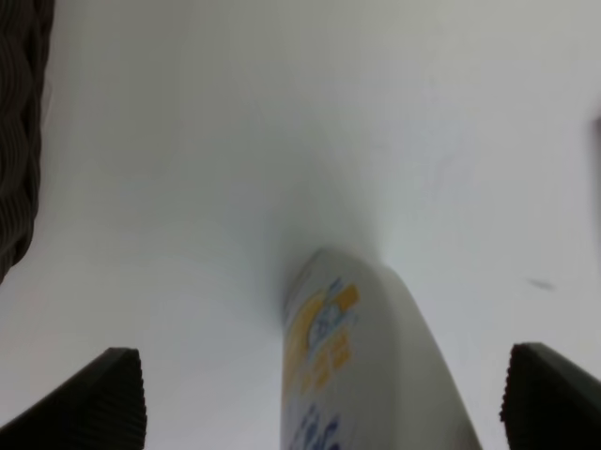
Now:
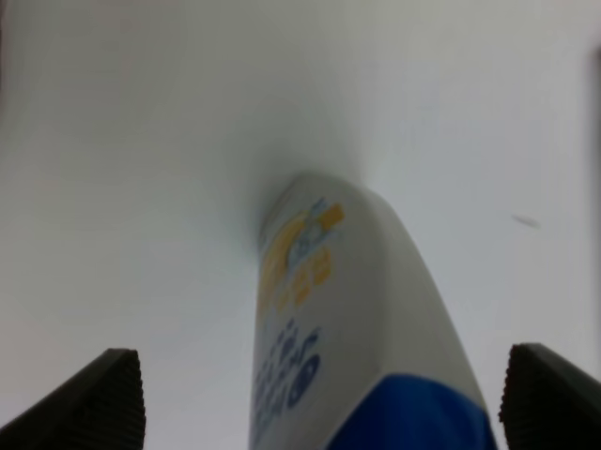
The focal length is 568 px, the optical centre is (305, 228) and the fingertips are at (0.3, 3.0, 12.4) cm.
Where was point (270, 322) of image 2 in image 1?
[294, 404]
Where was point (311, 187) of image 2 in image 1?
[329, 265]
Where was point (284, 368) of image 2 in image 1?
out of view
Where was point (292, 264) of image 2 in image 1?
[312, 345]
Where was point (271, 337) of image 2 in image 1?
[296, 420]
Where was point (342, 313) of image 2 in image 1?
[359, 400]
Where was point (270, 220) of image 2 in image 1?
[292, 295]
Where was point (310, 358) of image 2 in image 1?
[331, 446]
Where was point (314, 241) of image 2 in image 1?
[332, 322]
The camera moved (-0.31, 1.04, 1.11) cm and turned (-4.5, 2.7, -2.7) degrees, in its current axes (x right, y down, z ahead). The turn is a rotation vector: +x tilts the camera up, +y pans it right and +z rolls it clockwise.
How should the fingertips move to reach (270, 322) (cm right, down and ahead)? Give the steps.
Same point in image 1: (294, 404)
Lens distortion: small
Corrected for the turn = (294, 404) rotated by (4.5, -2.7, 2.7) degrees = (261, 355)
Parallax in y = 355 - 322 = 33 px
Pixels from centre = 355 - 228 = 127 px
Depth = (focal length * move down - pixels from centre * move ahead) / parallax = (568 * 1.04 - 127 * 1.11) / 33 = (590.72 - 140.97) / 33 = 449.75 / 33 = 13.6 cm
Right of the camera = (x - centre x) * depth / focal length = (270 - 305) * 13.6 / 568 = -0.8 cm
Down from the camera = (y - centre y) * depth / focal length = (322 - 228) * 13.6 / 568 = 2.3 cm
Offset = (right, down, depth) - fingertips = (-0.8, 2.3, 13.6) - (0.3, 3.0, 12.4) = (-1.1, -0.7, 1.2) cm
Between the fingers? maybe
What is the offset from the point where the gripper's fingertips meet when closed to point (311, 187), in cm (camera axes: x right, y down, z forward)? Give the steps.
Same point in image 1: (329, 265)
Lens distortion: small
Corrected for the turn = (329, 265) rotated by (4.5, -2.7, 2.7) degrees = (301, 221)
Parallax in y = 221 - 187 = 34 px
Pixels from centre = 221 - 228 = -7 px
Depth = (focal length * move down - pixels from centre * move ahead) / parallax = (568 * 1.04 - (-7) * 1.11) / 34 = (590.72 - (-7.77)) / 34 = 598.49 / 34 = 17.6 cm
Right of the camera = (x - centre x) * depth / focal length = (311 - 305) * 17.6 / 568 = 0.2 cm
Down from the camera = (y - centre y) * depth / focal length = (187 - 228) * 17.6 / 568 = -1.3 cm
Offset = (right, down, depth) - fingertips = (0.2, -1.3, 17.6) - (0.3, 3.0, 12.4) = (-0.1, -4.3, 5.2) cm
Between the fingers? no
